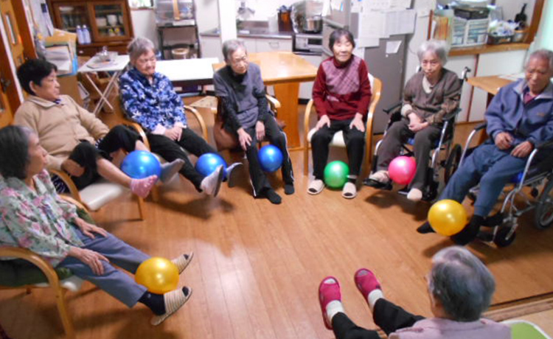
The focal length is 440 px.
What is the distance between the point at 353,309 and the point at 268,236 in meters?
0.80

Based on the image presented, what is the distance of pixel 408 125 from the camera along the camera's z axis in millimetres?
3102

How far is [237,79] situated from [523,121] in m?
1.95

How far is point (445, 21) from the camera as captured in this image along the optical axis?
3.94 m

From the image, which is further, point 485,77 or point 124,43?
point 124,43

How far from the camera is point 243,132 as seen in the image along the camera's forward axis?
128 inches

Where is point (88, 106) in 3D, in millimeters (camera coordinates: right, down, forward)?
(-2124, -711, 4973)

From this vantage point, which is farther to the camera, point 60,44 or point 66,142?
point 60,44

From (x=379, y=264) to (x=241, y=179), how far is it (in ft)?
4.72

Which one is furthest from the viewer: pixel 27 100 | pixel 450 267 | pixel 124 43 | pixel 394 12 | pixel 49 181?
pixel 124 43

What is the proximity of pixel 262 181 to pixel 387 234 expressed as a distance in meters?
0.98

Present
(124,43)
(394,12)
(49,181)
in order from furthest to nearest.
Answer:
(124,43) → (394,12) → (49,181)

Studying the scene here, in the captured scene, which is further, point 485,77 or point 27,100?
point 485,77

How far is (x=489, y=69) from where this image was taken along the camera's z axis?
4.26 m

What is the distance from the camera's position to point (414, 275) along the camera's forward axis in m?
2.46

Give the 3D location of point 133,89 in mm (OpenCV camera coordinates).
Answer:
(-1004, -563, 3104)

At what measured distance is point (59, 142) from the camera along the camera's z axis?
2.60 metres

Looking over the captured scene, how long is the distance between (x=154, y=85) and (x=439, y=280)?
2.51m

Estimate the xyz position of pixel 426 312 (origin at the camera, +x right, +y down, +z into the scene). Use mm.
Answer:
(754, 717, 2217)

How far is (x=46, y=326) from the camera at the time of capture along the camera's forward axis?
2180 millimetres

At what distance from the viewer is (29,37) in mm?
3846

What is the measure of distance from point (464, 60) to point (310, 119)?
160cm

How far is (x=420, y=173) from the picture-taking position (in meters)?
2.95
